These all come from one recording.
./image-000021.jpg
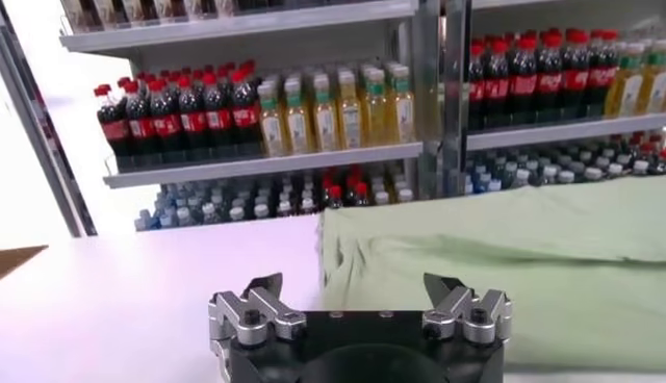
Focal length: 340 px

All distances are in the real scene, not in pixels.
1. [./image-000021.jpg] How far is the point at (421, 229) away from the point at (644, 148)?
About 113.1 cm apart.
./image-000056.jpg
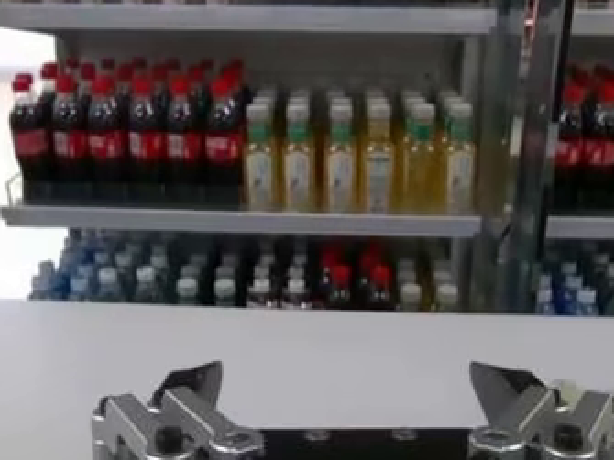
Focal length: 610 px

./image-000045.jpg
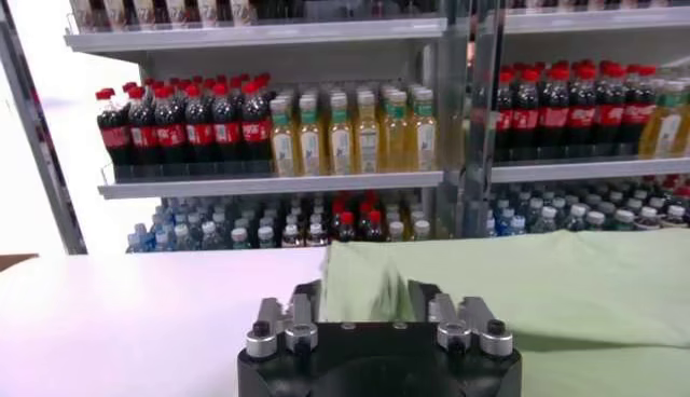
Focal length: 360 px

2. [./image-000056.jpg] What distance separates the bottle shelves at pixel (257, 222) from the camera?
That's 110.3 cm.
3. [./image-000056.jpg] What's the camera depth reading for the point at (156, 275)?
Depth: 119.3 cm.
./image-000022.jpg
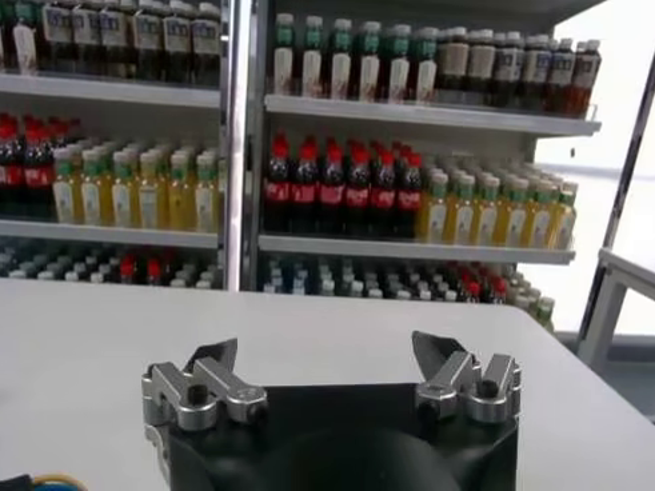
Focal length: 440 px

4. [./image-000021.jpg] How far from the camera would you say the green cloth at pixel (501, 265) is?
Somewhere near 31.8 cm.
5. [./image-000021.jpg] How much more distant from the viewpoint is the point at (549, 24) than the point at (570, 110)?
20.1 cm more distance.
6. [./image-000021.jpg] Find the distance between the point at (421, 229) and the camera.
Looks like 38.7 cm.
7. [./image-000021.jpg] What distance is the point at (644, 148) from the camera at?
Its depth is about 106.9 cm.
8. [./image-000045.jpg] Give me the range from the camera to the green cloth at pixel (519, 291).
Close to 31.5 cm.
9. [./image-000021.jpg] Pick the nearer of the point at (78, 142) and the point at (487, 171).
That would be the point at (487, 171).
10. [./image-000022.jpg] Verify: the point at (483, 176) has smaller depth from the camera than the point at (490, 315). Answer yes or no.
No
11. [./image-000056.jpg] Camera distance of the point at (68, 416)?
About 44.4 cm from the camera.
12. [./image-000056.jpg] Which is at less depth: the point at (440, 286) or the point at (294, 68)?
Closer: the point at (440, 286)
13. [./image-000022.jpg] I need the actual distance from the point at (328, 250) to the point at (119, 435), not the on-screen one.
approx 85.7 cm
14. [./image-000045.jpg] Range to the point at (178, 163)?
Roughly 91.5 cm.
